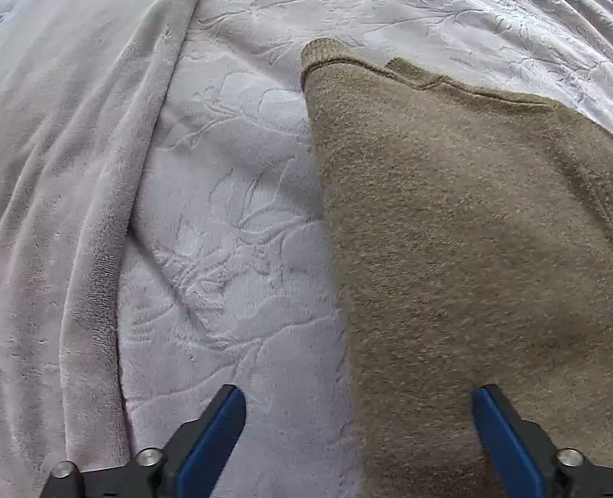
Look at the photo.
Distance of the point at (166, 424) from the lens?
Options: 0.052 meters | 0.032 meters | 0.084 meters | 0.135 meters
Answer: 0.135 meters
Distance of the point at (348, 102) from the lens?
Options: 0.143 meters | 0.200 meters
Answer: 0.143 meters
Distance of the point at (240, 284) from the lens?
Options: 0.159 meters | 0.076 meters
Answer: 0.159 meters
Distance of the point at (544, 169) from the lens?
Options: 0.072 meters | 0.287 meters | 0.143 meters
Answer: 0.143 meters
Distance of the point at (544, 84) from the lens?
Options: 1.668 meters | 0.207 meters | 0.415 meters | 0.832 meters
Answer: 0.207 meters
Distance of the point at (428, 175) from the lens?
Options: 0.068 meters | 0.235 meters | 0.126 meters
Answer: 0.126 meters
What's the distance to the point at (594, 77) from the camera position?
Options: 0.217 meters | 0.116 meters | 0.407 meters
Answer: 0.217 meters
